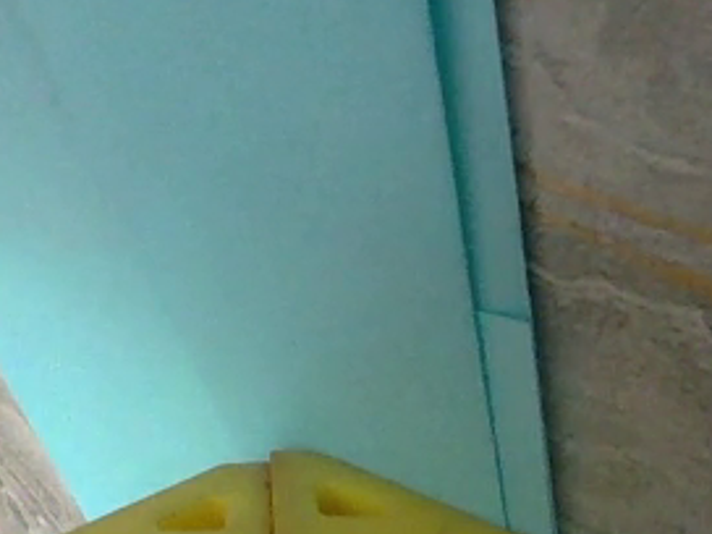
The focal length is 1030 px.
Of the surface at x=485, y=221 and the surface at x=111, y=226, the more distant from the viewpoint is the surface at x=111, y=226.
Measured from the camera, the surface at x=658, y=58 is 6.2 centimetres away.
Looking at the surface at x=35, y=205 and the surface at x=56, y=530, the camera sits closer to the surface at x=35, y=205.
